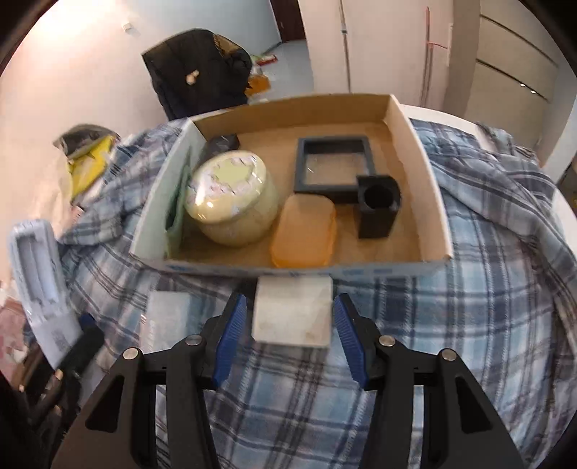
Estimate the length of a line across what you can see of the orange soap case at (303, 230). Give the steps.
Real span ≈ 4.5 cm
Edges: (274, 230), (337, 230)
Span in the image = 337 - 274 = 63 px
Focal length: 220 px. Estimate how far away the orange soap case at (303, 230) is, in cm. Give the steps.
Distance from the camera = focal length * real span / span in the image = 220 * 4.5 / 63 = 15.7 cm
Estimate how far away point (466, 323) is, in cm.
11.7
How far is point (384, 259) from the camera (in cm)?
15.3
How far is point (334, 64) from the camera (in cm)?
110.0
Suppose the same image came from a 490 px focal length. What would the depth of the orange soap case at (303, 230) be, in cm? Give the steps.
Distance from the camera = focal length * real span / span in the image = 490 * 4.5 / 63 = 35.0 cm
